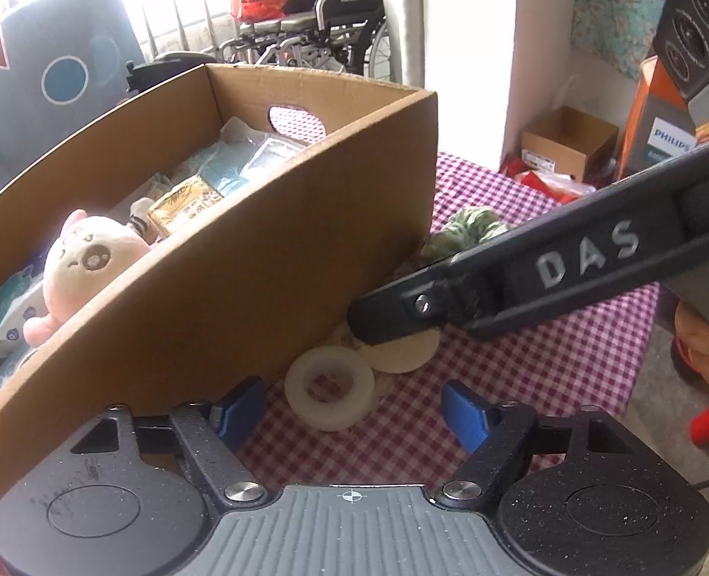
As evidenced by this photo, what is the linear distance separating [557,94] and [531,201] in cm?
97.4

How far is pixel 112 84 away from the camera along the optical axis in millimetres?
1102

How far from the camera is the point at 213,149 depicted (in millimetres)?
340

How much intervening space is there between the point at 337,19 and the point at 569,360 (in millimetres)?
1152

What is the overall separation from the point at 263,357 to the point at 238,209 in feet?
0.265

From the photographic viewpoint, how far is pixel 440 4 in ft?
2.349

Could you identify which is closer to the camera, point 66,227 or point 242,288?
point 242,288

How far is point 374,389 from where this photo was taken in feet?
0.619

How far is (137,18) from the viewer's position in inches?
40.77

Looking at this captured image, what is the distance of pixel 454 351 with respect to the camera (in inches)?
8.04

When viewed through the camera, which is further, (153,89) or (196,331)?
(153,89)

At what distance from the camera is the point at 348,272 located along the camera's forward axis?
199 millimetres

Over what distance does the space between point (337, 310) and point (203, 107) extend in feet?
0.927

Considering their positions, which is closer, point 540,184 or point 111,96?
point 540,184

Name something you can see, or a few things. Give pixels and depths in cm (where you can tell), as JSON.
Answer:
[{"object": "cardboard box", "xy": [274, 279], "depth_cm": 15.7}, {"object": "pink plush toy", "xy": [87, 260], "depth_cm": 18.3}, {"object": "green scrunchie", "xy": [471, 225], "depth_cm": 24.6}, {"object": "small carton", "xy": [569, 142]}, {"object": "white foam ring", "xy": [331, 385]}]

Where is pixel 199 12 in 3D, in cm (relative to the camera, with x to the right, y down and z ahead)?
(-69.7, -125.9, 121.5)

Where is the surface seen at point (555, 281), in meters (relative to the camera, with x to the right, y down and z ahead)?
(0.041, -0.002, 0.067)

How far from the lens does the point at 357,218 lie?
182 mm
